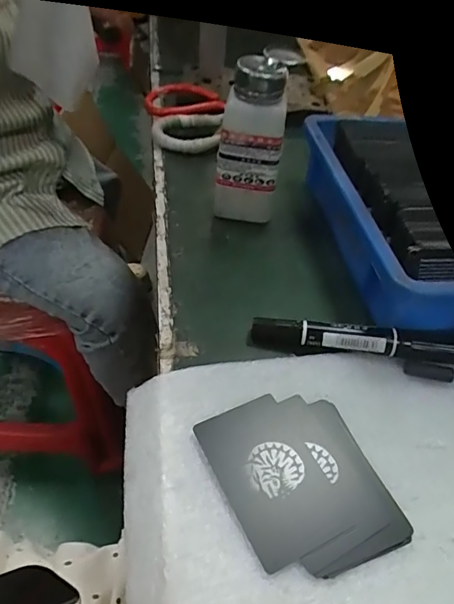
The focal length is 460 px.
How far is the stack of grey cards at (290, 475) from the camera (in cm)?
25.3
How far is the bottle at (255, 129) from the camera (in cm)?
37.4
